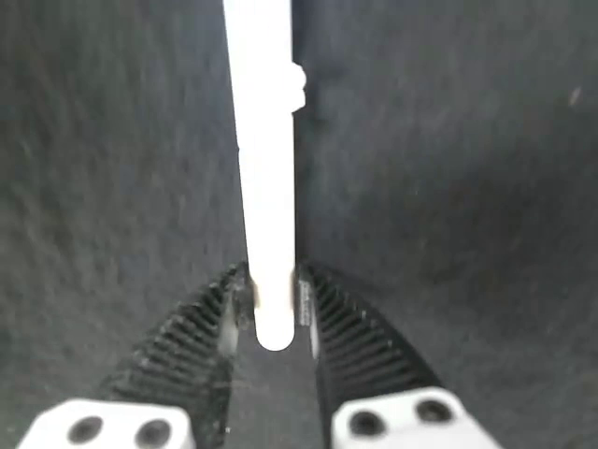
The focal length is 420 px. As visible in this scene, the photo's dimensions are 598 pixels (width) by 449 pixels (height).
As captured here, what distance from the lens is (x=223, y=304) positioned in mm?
107

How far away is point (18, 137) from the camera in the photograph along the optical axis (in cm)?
11.0

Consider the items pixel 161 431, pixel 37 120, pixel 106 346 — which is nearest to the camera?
pixel 161 431

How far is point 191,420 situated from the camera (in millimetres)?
80

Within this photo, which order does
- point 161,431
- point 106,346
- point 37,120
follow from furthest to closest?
1. point 106,346
2. point 37,120
3. point 161,431

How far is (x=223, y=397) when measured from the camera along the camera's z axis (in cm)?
9.8

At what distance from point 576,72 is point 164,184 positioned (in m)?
0.098

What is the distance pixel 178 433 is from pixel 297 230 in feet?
0.191

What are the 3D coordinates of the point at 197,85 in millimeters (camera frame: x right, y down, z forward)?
(-22, -31, 98)

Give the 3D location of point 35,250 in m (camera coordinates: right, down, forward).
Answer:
(-0.079, 0.009, 0.129)

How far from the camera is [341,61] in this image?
9.1 centimetres

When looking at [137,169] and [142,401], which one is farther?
[137,169]

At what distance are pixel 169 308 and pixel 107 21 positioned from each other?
0.275 ft

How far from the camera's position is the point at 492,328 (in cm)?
12.6

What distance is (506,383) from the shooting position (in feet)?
0.453

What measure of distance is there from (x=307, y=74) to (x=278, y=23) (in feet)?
0.049

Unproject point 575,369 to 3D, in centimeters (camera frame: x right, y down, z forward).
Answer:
(8.7, 4.6, 13.2)

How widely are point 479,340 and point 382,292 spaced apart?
34 mm

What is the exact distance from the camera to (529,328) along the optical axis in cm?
12.5

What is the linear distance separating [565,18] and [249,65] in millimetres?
62

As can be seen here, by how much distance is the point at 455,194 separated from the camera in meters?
0.105

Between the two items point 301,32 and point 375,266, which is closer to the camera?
point 301,32

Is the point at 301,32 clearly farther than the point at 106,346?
No
